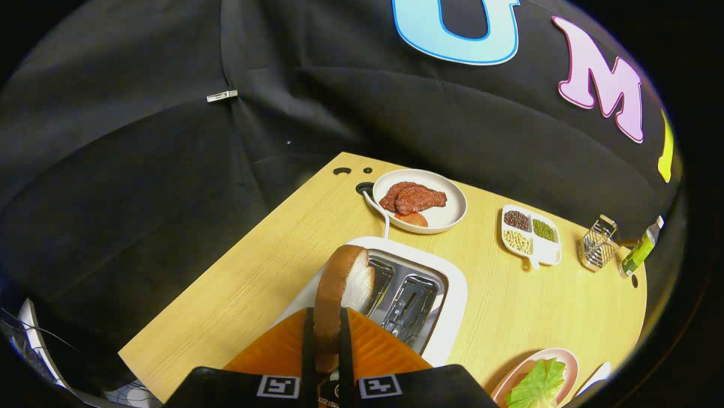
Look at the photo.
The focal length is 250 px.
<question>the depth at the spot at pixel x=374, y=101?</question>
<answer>60.4 centimetres or so.</answer>
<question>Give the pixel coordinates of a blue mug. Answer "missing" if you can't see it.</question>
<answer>missing</answer>
